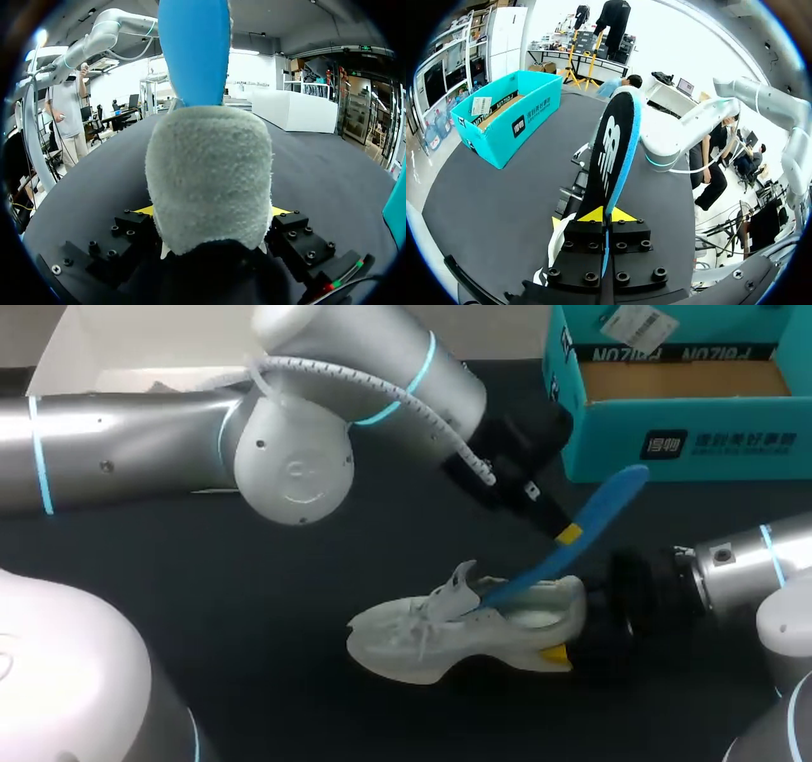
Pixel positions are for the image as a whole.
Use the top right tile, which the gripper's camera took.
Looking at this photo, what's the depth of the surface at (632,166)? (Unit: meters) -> 0.470m from the camera.
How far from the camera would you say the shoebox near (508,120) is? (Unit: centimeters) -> About 27.7cm from the camera.
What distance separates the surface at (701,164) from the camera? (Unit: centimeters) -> Estimated at 103.0cm.
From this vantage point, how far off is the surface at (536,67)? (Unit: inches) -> 86.6in, roughly.
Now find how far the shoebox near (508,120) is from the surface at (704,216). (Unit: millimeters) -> Roughly 2100mm in a straight line.
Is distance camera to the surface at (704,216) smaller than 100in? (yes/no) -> yes
